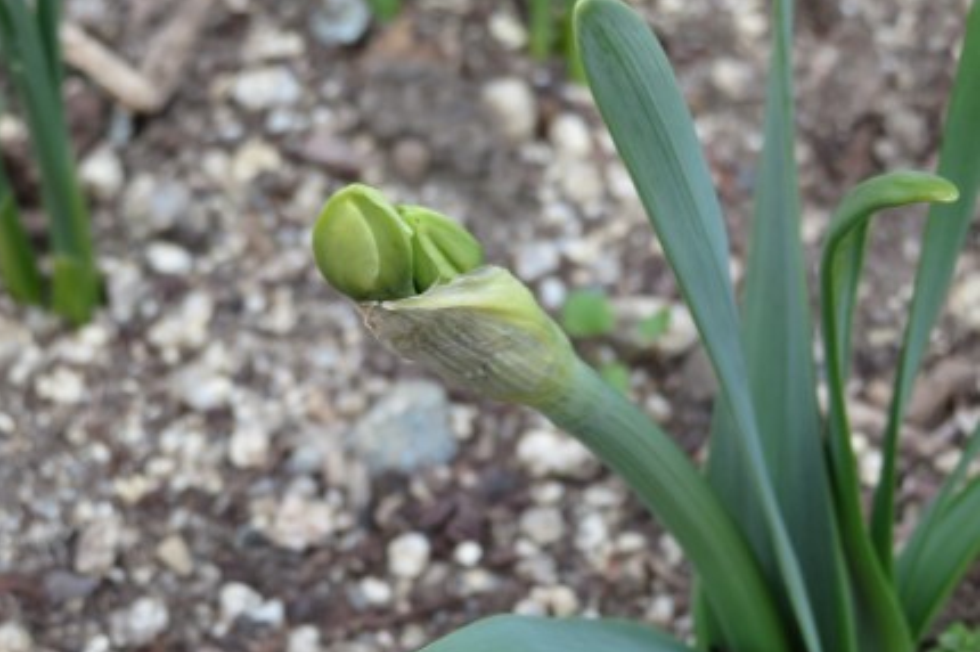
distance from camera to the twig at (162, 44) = 30.9 inches
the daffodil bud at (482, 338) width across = 0.9 inches
